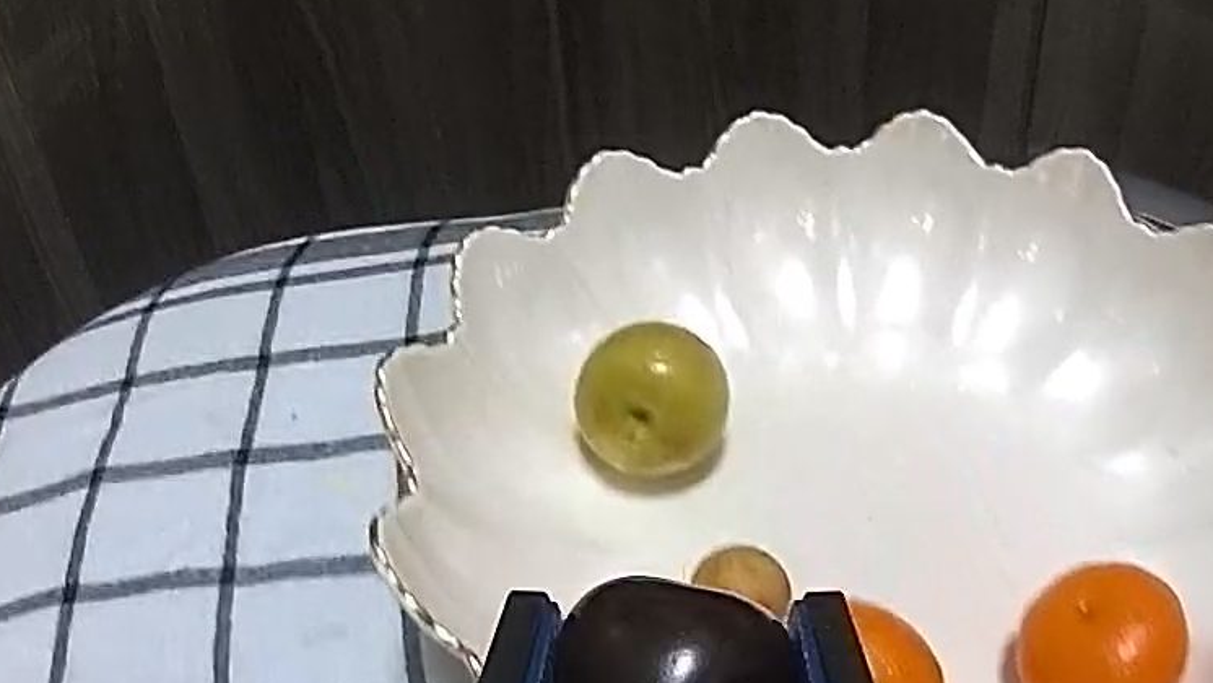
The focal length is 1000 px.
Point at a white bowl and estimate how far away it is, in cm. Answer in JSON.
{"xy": [987, 379], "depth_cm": 34.8}
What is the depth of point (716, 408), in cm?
30.4
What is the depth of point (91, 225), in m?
0.501
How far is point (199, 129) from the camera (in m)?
0.540
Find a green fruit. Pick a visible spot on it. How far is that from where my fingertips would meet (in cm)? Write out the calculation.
Where the fingertips would meet: at (669, 625), depth: about 13.1 cm
Green fruit: at (652, 394), depth: about 29.6 cm
Forward = object depth - fingertip depth = 29.6 - 13.1 = 16.5 cm
Right of the fingertips: about -0.5 cm
Down from the fingertips: about -2.6 cm
Straight-line distance = sqrt(forward^2 + right^2 + down^2) = sqrt(16.5^2 + (-0.5)^2 + (-2.6)^2) = 16.7 cm
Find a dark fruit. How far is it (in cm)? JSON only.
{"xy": [670, 680], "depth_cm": 10.2}
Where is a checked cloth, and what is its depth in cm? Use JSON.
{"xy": [129, 636], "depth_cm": 27.5}
